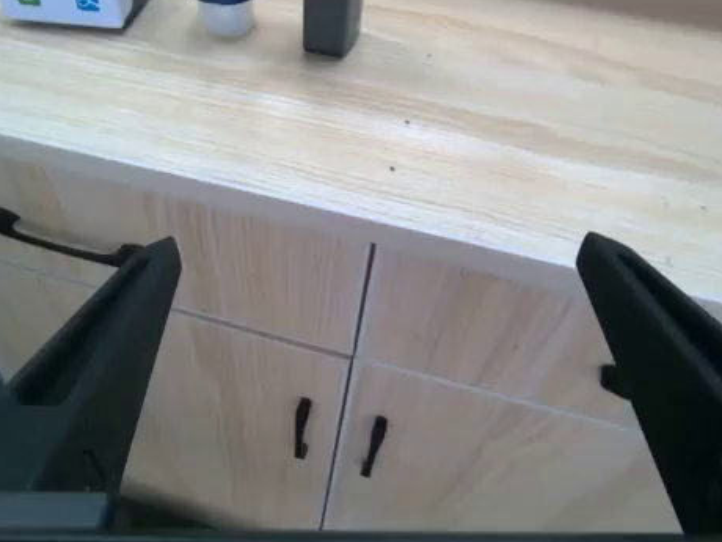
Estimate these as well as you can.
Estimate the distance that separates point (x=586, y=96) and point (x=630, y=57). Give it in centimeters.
8.9 centimeters

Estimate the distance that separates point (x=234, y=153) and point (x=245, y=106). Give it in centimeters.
5.2 centimeters

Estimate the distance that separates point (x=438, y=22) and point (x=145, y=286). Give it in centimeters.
44.6 centimeters

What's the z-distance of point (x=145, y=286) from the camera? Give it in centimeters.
10.0 centimeters

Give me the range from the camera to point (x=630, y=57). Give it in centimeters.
45.8 centimeters

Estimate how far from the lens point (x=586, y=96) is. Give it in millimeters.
413 millimeters

